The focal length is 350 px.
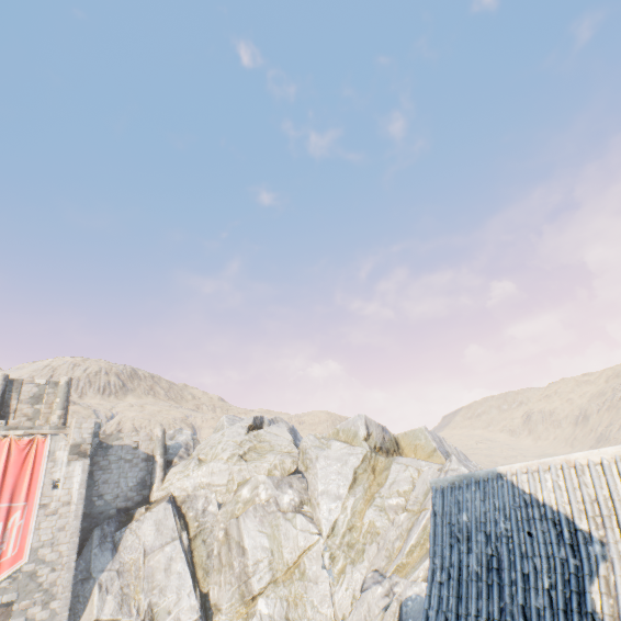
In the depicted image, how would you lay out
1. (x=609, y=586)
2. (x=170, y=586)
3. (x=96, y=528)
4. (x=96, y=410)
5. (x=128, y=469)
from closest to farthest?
(x=609, y=586)
(x=170, y=586)
(x=96, y=528)
(x=128, y=469)
(x=96, y=410)

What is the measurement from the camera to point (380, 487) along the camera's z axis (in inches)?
1082

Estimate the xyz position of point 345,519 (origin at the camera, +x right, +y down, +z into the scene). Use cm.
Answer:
(237, 1482, 2540)

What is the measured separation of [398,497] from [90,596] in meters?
22.4

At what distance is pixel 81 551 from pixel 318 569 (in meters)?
18.3

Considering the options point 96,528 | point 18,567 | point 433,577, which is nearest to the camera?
point 433,577

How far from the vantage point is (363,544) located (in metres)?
23.9

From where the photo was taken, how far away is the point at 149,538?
27740 millimetres

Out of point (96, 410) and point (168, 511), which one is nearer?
point (168, 511)

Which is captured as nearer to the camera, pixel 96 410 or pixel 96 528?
pixel 96 528

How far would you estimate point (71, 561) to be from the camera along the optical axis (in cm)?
2410

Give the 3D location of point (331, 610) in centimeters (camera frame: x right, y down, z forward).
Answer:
(122, 1803, 2177)

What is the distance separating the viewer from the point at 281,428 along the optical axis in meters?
38.3

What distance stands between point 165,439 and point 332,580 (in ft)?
63.8

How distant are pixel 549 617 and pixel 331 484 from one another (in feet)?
80.6

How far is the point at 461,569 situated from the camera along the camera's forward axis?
6.23 m

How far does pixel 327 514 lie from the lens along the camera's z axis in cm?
2576

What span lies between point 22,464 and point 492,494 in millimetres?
30568

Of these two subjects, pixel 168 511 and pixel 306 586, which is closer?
pixel 306 586

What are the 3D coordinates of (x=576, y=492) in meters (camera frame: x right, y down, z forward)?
(4.19, 2.89, 5.80)

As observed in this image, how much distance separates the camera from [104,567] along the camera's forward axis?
85.0 ft

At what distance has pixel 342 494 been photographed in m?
26.8

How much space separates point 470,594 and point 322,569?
21.5 metres
